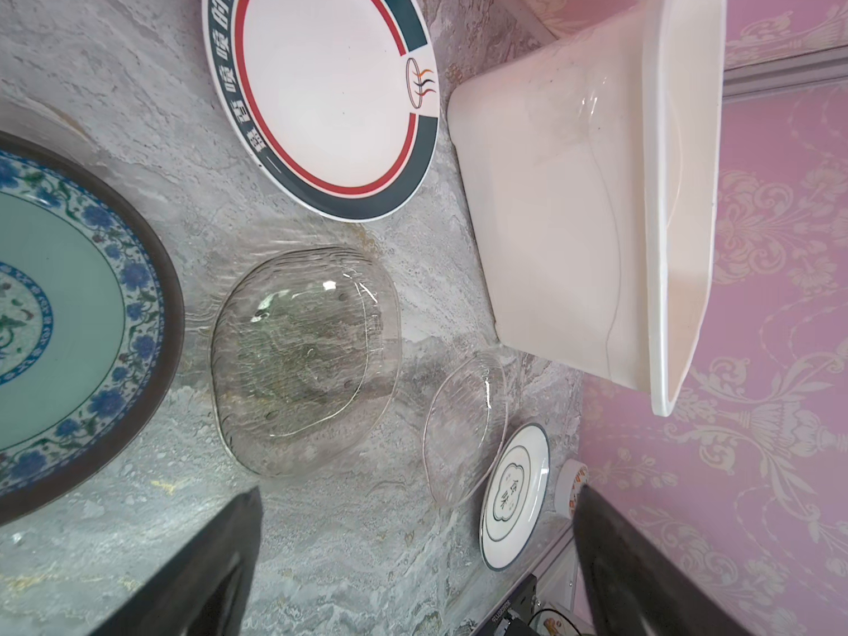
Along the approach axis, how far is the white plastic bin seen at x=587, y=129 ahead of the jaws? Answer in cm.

22

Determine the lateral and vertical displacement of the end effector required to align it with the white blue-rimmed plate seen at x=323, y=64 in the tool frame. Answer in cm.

6 to the left; 10 up

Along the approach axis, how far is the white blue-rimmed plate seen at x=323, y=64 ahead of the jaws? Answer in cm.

24

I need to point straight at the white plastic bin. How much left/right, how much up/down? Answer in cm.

12 to the right; 7 up

